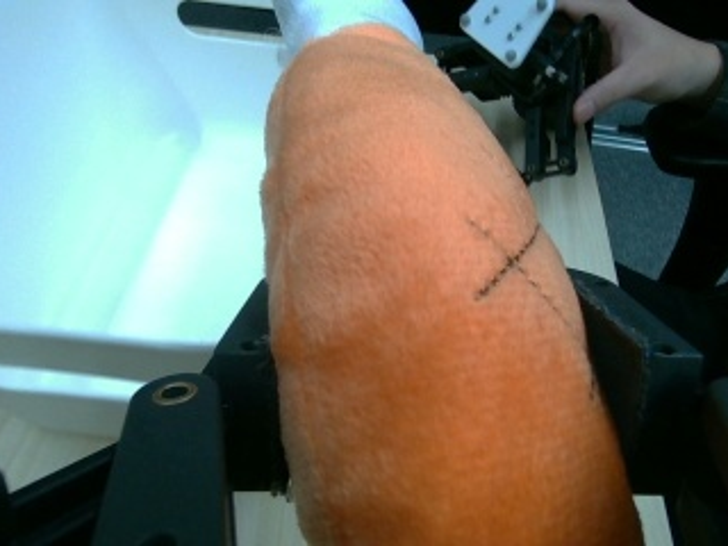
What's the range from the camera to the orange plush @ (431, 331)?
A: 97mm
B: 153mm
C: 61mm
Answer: C: 61mm
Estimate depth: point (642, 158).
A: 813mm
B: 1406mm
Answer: B: 1406mm
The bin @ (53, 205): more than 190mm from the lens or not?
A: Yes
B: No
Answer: A: Yes
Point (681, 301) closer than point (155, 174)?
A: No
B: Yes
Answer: A: No
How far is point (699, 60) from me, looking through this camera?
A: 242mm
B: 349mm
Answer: B: 349mm
